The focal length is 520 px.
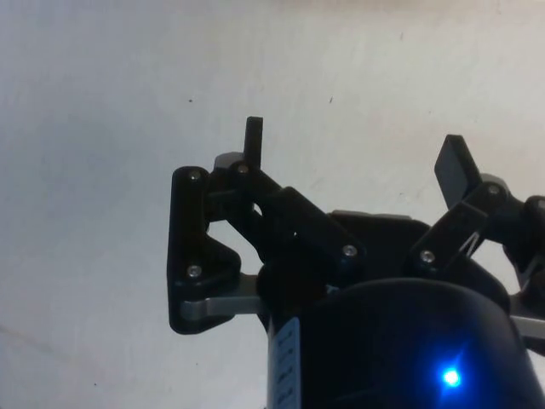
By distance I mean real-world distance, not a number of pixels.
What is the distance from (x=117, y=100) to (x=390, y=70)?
0.736 ft

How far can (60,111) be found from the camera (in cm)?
43.5

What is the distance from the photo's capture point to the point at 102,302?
1.852ft

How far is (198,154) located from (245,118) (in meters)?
0.055

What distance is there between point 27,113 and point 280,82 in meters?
0.212

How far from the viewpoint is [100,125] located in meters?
0.443

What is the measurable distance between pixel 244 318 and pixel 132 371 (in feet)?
0.544

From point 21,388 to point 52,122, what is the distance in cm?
37.9

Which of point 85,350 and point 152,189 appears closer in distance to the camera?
point 152,189

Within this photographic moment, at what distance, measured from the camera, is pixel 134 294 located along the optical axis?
0.560m

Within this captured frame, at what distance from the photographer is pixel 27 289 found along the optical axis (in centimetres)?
55.0

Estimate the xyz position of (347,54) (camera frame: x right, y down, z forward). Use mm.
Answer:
(58, -126, 412)

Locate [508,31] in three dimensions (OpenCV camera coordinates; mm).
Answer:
(182, -142, 405)

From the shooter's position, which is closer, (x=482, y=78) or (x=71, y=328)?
(x=482, y=78)

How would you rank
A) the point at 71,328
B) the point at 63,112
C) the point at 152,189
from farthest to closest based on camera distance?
the point at 71,328 → the point at 152,189 → the point at 63,112

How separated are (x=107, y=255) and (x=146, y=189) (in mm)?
93

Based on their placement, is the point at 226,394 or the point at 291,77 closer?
the point at 291,77

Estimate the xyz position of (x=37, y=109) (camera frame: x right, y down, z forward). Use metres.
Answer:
(-0.197, -0.086, 0.433)

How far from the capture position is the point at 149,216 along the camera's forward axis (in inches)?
19.67

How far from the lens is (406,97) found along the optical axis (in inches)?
17.11

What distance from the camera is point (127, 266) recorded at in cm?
53.6

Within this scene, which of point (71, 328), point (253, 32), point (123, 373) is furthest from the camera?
point (123, 373)

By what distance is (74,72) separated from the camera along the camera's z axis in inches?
16.38
